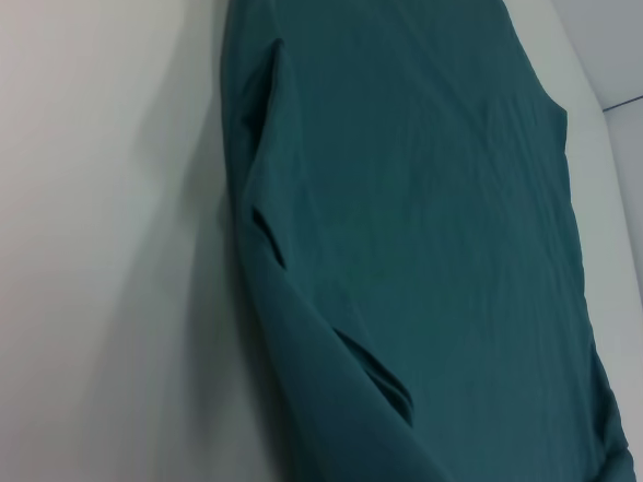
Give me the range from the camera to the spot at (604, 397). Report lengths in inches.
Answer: 23.1 inches
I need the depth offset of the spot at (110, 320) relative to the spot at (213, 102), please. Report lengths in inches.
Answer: -2.6 inches
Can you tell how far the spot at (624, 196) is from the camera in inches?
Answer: 43.6 inches
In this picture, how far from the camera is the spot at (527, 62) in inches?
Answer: 28.4 inches
